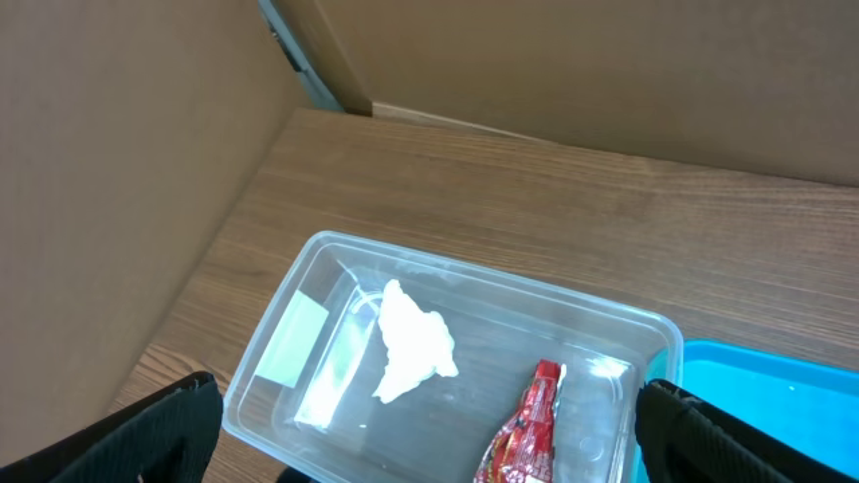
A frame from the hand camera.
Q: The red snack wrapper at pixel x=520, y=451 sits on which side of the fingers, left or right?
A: right
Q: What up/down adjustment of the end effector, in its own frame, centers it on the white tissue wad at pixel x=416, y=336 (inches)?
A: Move 6.9in down.
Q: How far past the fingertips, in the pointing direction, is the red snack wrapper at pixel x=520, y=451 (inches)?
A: The red snack wrapper at pixel x=520, y=451: 6.6in.
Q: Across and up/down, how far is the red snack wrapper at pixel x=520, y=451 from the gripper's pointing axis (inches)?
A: You'd move 2.8in to the right and 9.1in down.
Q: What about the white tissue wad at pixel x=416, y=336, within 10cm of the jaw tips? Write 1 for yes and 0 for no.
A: 0
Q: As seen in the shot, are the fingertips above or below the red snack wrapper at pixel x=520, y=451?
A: The fingertips appear above the red snack wrapper at pixel x=520, y=451 in the shot.
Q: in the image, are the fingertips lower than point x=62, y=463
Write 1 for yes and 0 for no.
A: 0.
